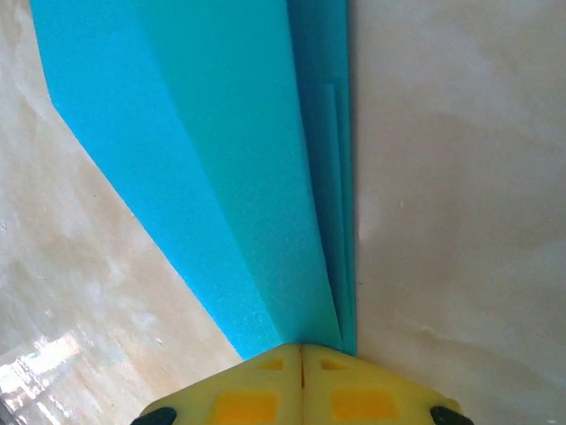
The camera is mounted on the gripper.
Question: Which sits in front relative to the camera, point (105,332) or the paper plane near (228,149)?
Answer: The paper plane near (228,149)

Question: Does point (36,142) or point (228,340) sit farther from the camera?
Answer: Point (36,142)

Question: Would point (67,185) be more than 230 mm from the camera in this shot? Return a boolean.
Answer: False

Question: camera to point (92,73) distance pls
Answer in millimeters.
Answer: Approximately 104 mm

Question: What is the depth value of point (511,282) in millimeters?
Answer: Approximately 60 mm

